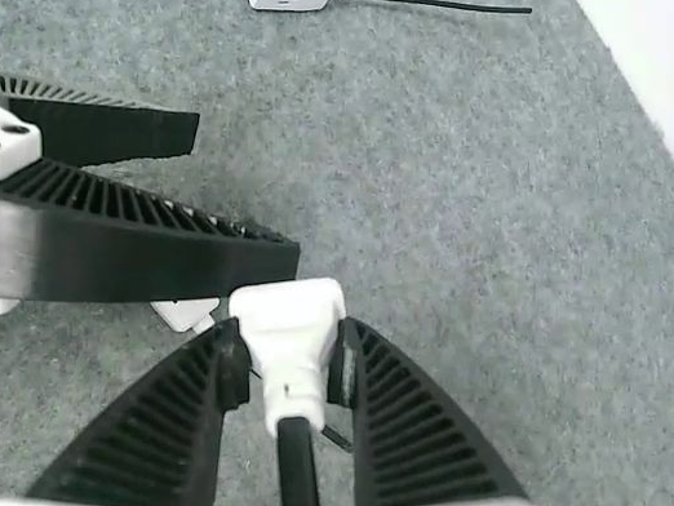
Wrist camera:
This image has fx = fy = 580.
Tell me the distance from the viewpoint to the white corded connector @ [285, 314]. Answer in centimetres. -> Maybe 13.0 cm.
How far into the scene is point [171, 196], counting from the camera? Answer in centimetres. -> I'd estimate 33.3 cm.
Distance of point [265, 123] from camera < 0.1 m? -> nope
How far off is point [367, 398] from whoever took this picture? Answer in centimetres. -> Looks like 10.7 cm.
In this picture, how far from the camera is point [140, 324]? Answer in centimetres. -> Point [140, 324] sits about 31.7 cm away.
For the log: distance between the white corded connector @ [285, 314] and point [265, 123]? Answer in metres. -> roughly 0.252 m
